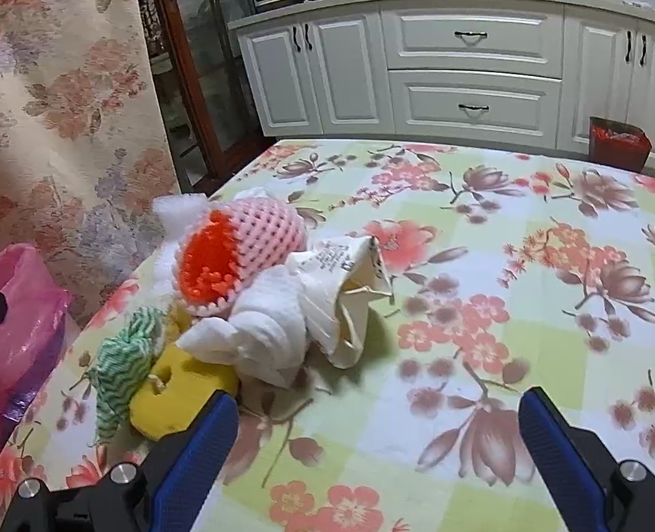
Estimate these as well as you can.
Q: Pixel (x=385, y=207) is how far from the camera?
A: Roughly 13.7 inches from the viewpoint.
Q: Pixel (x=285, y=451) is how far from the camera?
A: Roughly 7.6 inches from the viewpoint.
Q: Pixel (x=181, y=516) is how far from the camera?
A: Roughly 2.8 inches from the viewpoint.
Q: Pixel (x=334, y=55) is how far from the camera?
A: Roughly 61.2 inches from the viewpoint.
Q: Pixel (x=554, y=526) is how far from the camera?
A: Roughly 4.9 inches from the viewpoint.
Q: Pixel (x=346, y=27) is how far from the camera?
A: Roughly 56.5 inches from the viewpoint.
